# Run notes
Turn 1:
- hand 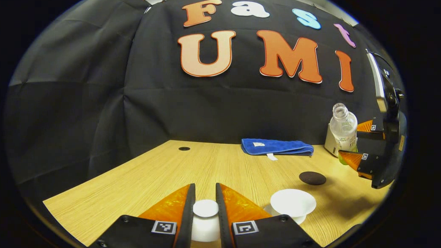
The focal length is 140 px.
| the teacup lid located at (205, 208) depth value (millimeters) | 92 |
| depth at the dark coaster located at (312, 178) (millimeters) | 329 |
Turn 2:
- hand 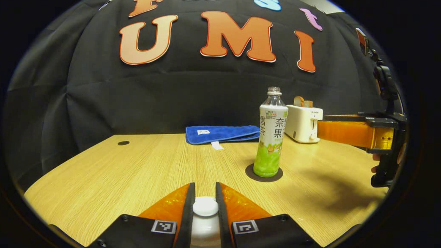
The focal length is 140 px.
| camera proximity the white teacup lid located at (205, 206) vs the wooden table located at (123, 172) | white teacup lid |
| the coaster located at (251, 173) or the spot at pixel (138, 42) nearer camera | coaster located at (251, 173) |
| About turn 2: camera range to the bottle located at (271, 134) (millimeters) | 254 |
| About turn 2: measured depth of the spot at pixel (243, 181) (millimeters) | 278 |
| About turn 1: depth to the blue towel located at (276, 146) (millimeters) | 615 |
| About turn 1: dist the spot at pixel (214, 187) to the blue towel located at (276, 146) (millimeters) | 417 |
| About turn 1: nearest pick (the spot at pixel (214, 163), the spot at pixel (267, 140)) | spot at pixel (214, 163) |
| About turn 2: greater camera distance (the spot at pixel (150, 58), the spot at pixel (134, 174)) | spot at pixel (150, 58) |
